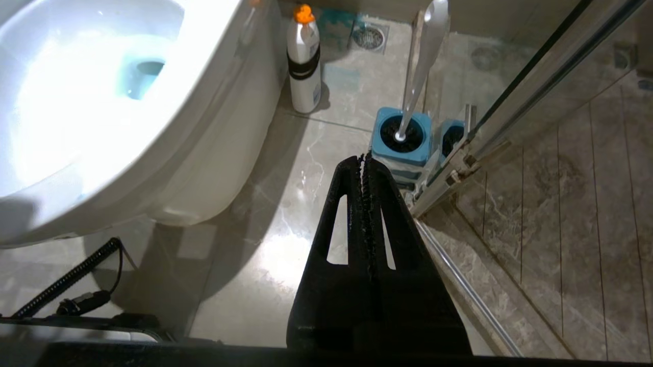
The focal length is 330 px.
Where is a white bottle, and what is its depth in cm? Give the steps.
Pixel: (304, 72)
Edges: (288, 59), (319, 58)
Span in pixels = √((319 - 288)² + (59 - 58)²) = 31 px
Real span ≈ 5.8 cm
Distance from the camera = focal length × real span / span in pixels = 330 × 5.8 / 31 = 61.7 cm
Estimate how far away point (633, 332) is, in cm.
57.9
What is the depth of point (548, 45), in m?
0.251
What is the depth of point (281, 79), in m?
0.735
